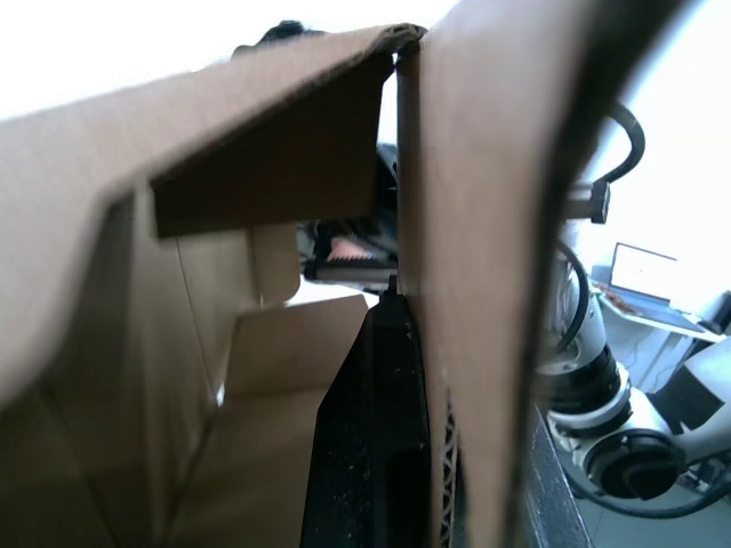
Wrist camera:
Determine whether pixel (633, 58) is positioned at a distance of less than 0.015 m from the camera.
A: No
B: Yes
A
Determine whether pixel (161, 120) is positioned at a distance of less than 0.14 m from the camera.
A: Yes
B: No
A
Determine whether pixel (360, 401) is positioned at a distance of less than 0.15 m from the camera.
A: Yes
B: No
A
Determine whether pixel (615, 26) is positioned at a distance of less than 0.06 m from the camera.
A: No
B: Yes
B
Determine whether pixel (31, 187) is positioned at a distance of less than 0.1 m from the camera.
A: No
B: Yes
B
